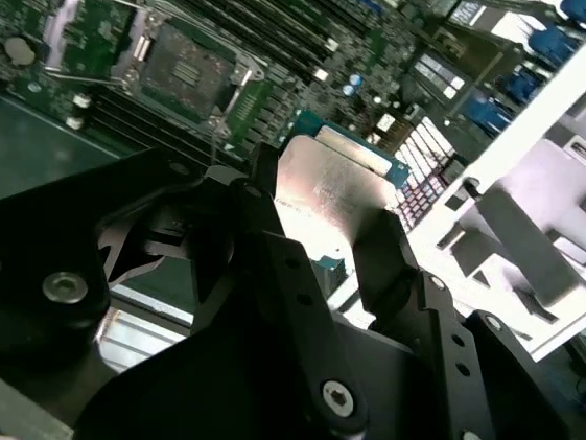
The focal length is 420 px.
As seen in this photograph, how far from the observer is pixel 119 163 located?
9.9 centimetres

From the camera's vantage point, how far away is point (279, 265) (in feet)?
0.280

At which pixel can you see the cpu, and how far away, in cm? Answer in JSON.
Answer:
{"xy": [338, 180], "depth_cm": 14.7}

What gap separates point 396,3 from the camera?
28.2cm

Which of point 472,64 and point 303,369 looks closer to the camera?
point 303,369

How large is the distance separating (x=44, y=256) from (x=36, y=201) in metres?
0.015

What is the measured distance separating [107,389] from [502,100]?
8.75 inches

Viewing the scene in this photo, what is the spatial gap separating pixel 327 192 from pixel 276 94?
0.654ft

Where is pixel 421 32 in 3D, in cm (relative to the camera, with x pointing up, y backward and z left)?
(11.7, -25.8, -8.0)

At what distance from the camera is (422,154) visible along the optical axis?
36.8cm

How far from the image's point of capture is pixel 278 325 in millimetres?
74

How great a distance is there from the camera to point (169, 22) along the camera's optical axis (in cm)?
30.0

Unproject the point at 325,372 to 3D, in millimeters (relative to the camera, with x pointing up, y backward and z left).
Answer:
(-25, -67, -5)

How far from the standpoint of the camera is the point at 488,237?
0.407m

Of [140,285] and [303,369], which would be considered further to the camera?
[140,285]

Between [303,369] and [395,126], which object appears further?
[395,126]

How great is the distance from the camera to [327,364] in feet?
0.225

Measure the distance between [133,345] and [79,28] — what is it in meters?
0.366
